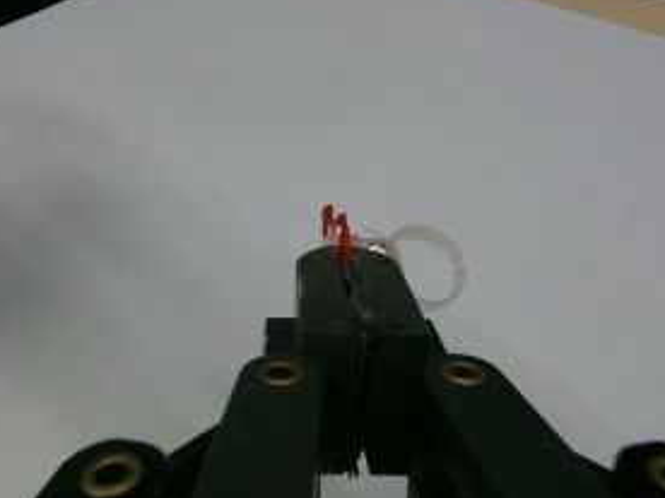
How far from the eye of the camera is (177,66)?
0.982ft

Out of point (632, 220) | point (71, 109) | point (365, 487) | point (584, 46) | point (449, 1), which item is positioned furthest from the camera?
point (449, 1)

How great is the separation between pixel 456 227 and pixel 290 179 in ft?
0.248

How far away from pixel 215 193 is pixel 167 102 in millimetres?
79

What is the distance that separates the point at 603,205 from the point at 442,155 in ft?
0.229

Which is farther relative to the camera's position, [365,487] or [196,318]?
[196,318]

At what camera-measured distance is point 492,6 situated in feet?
1.096

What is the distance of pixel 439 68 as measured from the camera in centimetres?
29.0

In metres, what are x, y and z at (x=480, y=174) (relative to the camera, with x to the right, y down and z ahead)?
(0.065, -0.033, 0.236)

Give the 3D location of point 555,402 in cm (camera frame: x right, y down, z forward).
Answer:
(7.0, 4.8, 16.8)

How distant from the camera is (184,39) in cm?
31.9

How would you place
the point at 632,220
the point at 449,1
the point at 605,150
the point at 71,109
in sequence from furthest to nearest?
the point at 449,1 > the point at 71,109 > the point at 605,150 > the point at 632,220

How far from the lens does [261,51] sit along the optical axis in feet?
1.006

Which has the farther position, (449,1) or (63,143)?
(449,1)

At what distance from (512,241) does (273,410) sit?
169mm

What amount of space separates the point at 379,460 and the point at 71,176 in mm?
218

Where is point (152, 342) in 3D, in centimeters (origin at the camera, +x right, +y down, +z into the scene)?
(-6.4, 3.4, 18.2)

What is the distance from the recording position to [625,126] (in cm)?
25.6

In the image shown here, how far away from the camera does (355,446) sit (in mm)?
80

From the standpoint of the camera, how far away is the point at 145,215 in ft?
0.730

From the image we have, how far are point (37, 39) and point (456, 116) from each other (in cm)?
26.6

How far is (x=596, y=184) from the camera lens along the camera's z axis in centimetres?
23.1

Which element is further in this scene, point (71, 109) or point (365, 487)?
point (71, 109)
